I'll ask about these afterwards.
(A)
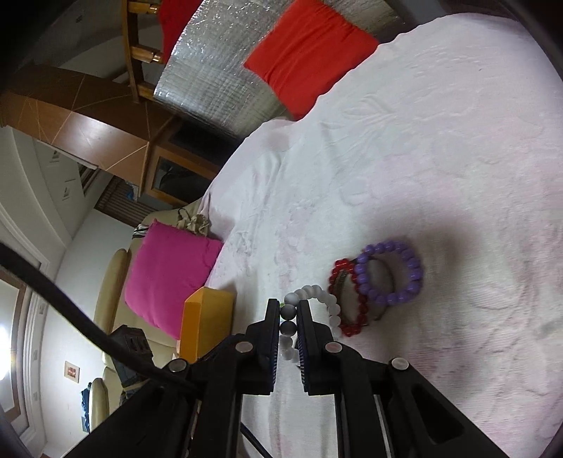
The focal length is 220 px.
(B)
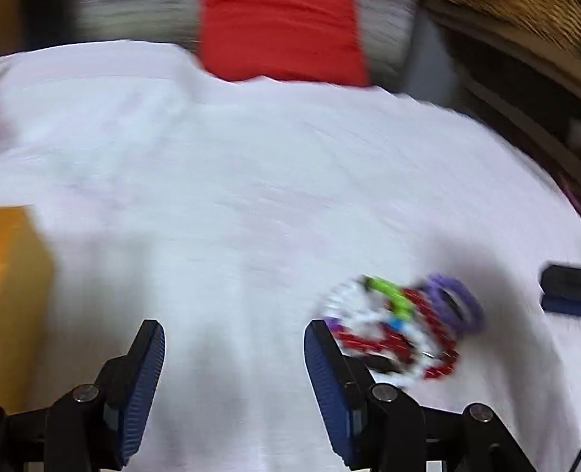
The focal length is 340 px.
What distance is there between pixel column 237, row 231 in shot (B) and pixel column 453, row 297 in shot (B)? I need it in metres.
0.188 m

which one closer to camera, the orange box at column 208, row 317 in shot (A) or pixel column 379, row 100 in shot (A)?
Pixel column 379, row 100 in shot (A)

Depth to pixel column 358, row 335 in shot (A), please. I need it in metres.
0.167 m

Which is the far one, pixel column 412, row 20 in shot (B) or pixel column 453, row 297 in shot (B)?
Pixel column 412, row 20 in shot (B)

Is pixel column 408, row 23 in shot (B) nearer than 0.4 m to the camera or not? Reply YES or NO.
NO

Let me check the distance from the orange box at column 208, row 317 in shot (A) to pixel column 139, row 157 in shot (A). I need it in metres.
0.967 m

